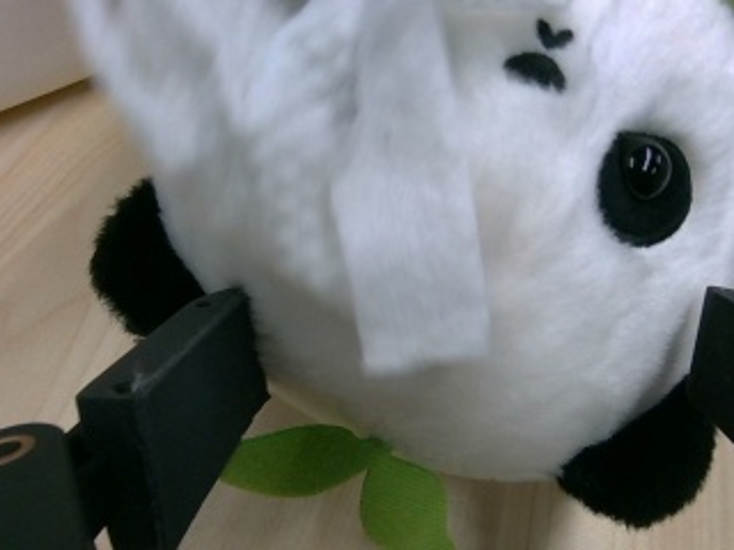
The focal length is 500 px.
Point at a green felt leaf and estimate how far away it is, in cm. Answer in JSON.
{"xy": [404, 493], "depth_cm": 13.6}
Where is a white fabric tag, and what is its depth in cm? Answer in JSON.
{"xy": [402, 193], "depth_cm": 7.3}
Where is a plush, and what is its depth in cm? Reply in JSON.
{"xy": [462, 175], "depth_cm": 7.2}
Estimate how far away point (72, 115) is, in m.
0.191
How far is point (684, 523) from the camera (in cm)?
14.3
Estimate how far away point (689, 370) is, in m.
0.089
